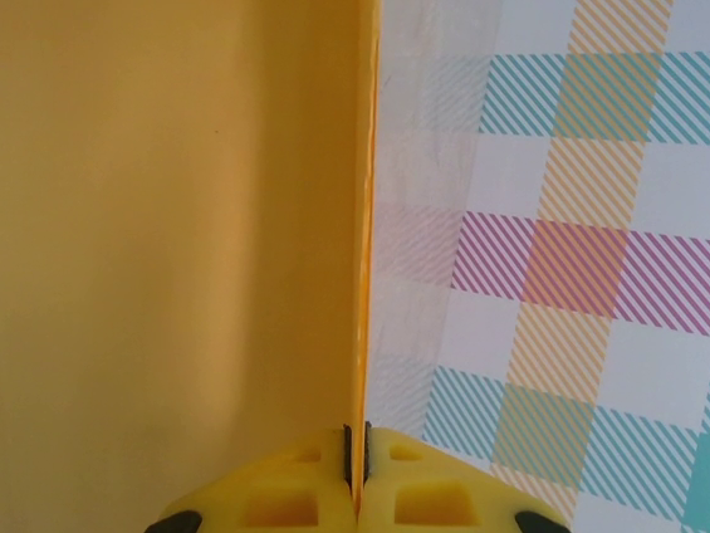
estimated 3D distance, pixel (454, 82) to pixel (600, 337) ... 11.2 in
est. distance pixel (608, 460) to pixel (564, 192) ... 10.6 in
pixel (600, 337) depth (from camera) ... 19.2 in
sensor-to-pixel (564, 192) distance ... 20.1 in
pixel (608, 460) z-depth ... 18.9 in
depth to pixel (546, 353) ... 20.0 in
